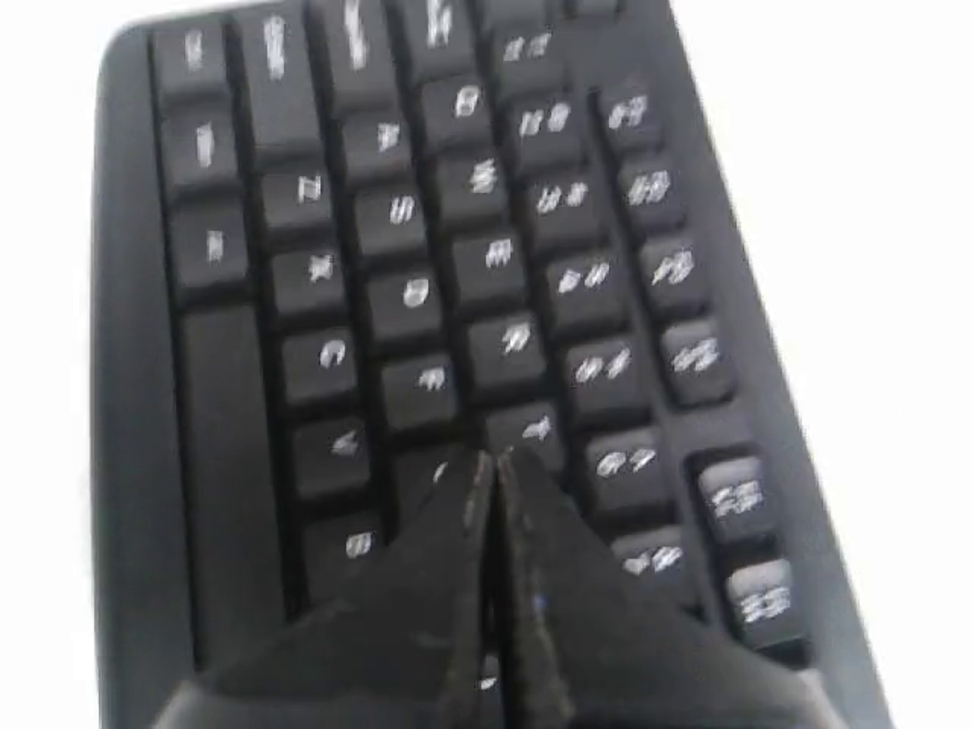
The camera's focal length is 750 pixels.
In the image from the wrist camera, what shift lines the gripper up on the keyboard at <406, 231>? Reply in plain English. Jog 1.7 cm to the left and 3.9 cm up.
Along the gripper's pointing direction, would the keyboard at <406, 231> lie beyond a 4 cm advance? Return a boolean. True
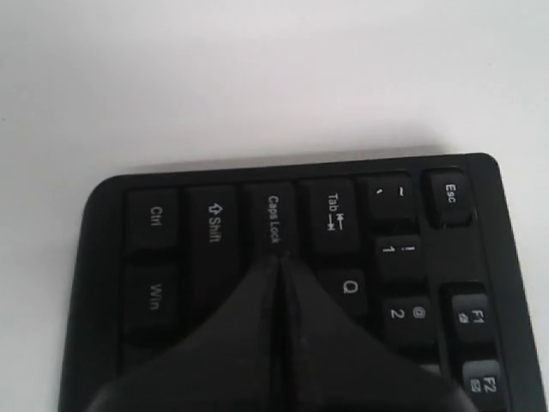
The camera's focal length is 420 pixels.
In the image from the wrist camera, what shift lines the gripper up on the keyboard at <405, 239>? Reply in plain English. Jog 3.9 cm to the right and 1.4 cm up.
Along the gripper's pointing direction, would the keyboard at <405, 239> lie beyond a 2.9 cm advance? Return a boolean. False
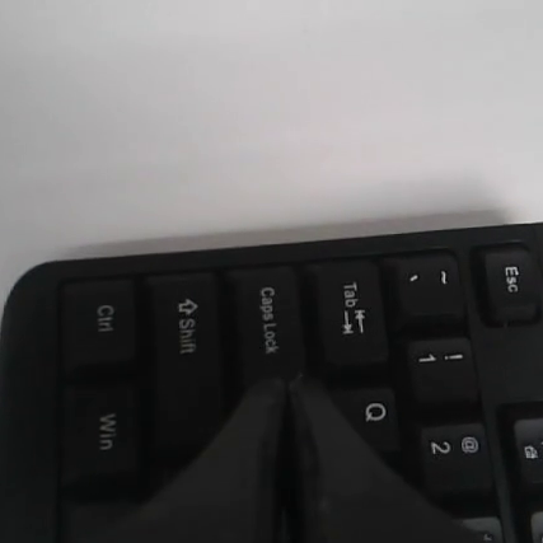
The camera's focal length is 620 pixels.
In the image from the wrist camera, what shift lines the gripper up on the keyboard at <450, 342>? Reply in plain English. Jog 3.7 cm to the right and 1.2 cm up.
Along the gripper's pointing direction, would the keyboard at <450, 342> lie beyond a 1.1 cm advance? Return a boolean. True
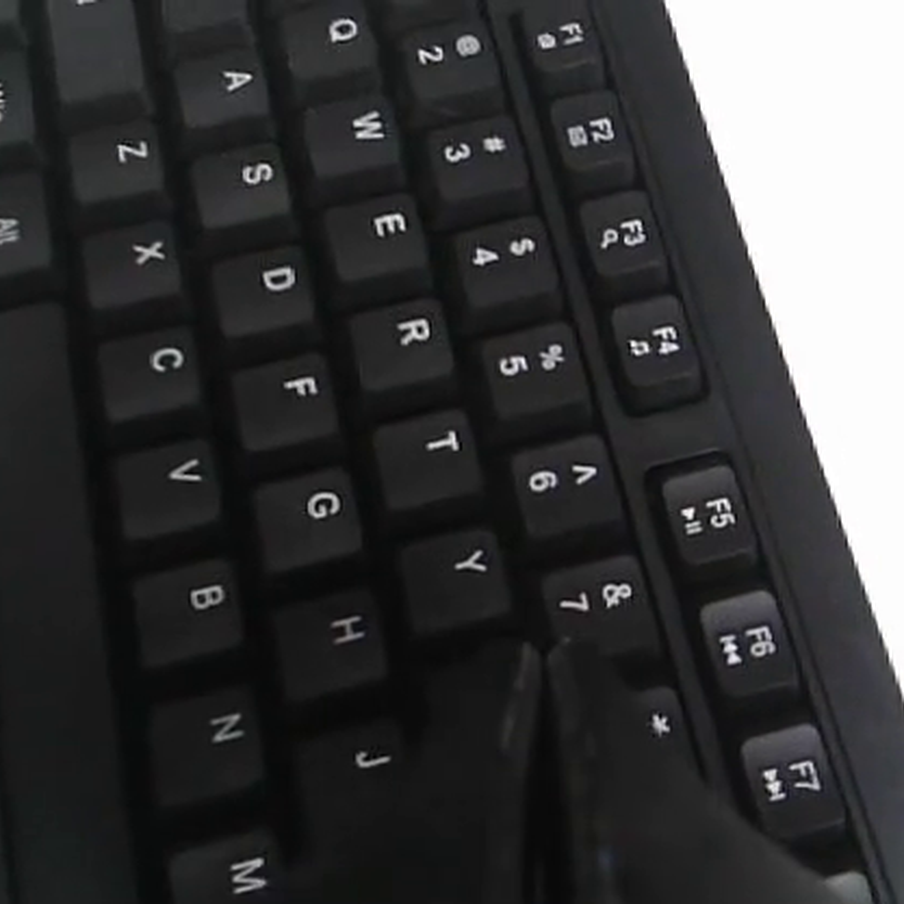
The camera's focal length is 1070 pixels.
In the image from the wrist camera, what shift lines the gripper up on the keyboard at <317, 345>? Reply in plain English. Jog 3.3 cm to the left and 3.6 cm up.
Along the gripper's pointing direction, would the keyboard at <317, 345> lie beyond a 4 cm advance? Return a boolean. True
